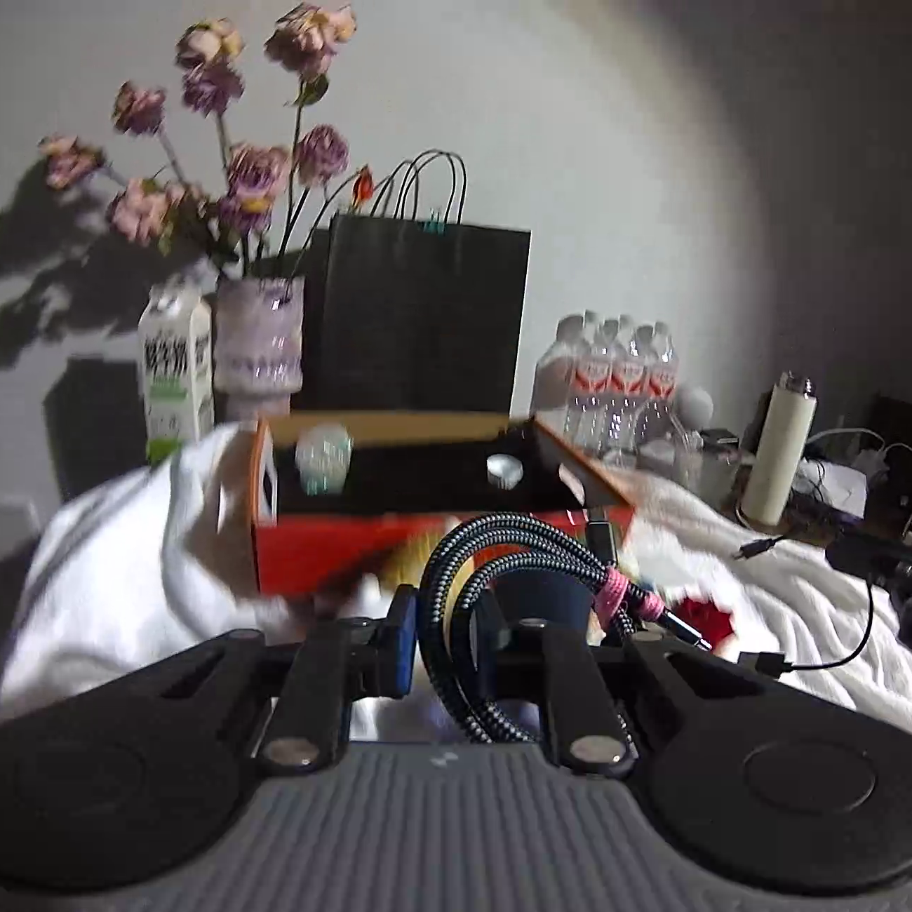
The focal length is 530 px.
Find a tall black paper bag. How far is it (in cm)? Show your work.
Pixel: (418, 327)
Edges: (322, 309), (519, 329)
Size in pixels = √((519 - 322)² + (329 - 309)²) = 198 px
Real size ≈ 24.6 cm
Depth = focal length × real size / size in pixels = 530 × 24.6 / 198 = 65.8 cm
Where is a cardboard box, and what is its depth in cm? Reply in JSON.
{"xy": [418, 470], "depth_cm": 56.6}
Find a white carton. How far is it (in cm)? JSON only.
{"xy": [177, 368], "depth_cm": 54.2}
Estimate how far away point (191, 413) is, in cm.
56.6
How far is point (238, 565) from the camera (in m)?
0.413
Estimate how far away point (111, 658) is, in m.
0.301
